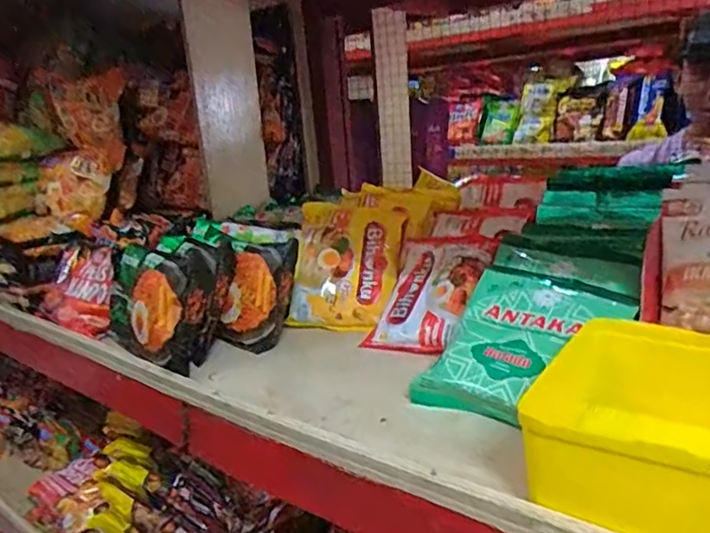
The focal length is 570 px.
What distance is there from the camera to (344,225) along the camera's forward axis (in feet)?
1.972

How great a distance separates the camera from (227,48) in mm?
670

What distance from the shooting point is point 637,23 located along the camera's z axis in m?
1.606

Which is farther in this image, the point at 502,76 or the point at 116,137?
the point at 502,76

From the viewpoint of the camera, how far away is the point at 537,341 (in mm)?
387

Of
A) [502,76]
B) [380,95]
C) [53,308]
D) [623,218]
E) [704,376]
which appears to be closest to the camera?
[704,376]

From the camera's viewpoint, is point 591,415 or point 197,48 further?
point 197,48

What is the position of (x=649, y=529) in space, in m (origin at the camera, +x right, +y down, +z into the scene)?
(0.136, 0.121, 0.266)

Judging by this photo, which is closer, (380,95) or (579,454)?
(579,454)

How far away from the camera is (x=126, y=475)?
705 mm

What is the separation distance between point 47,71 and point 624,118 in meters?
1.451

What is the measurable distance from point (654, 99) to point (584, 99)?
19.3 cm

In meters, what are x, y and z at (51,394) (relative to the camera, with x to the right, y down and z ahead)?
(-0.638, 0.268, 1.193)

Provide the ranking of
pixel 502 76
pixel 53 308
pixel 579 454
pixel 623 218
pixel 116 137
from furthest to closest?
pixel 502 76
pixel 116 137
pixel 53 308
pixel 623 218
pixel 579 454

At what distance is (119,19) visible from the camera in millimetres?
660

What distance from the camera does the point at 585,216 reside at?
0.525 metres

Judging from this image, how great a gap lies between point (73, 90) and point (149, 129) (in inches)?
4.75

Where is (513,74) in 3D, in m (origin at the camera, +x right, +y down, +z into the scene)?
(0.527, -0.639, 1.924)

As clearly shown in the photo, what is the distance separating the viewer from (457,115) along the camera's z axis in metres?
1.900

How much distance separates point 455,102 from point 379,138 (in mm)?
1088

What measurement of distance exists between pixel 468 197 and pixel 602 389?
1.084 feet

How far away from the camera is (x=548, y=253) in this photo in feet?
1.559

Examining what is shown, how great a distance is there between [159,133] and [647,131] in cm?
135.2
